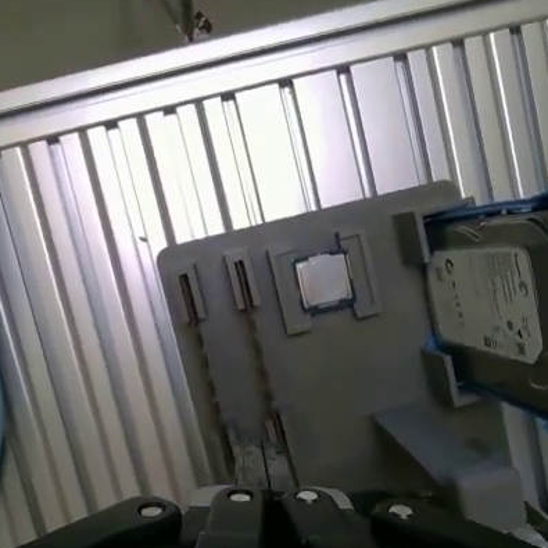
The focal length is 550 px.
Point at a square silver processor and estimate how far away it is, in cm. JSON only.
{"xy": [323, 274], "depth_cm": 35.6}
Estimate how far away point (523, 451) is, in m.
0.39
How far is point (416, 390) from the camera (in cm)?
37.6
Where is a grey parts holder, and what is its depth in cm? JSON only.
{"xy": [301, 315], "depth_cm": 36.1}
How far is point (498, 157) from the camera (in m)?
0.37
